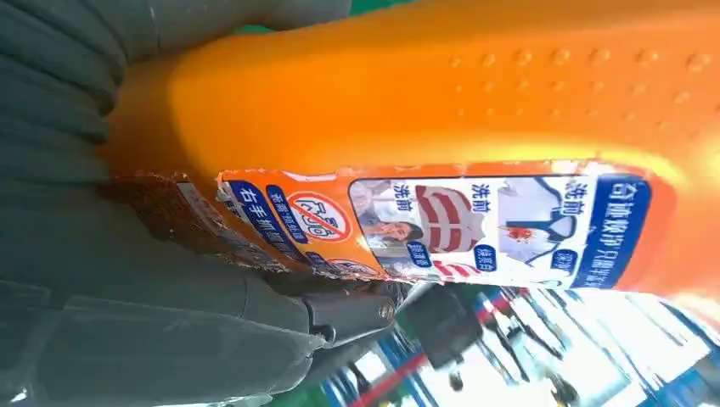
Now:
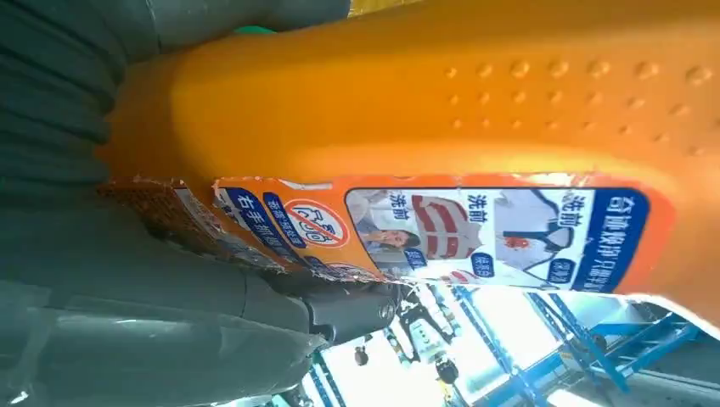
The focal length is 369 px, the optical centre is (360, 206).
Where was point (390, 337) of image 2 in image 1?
[491, 359]
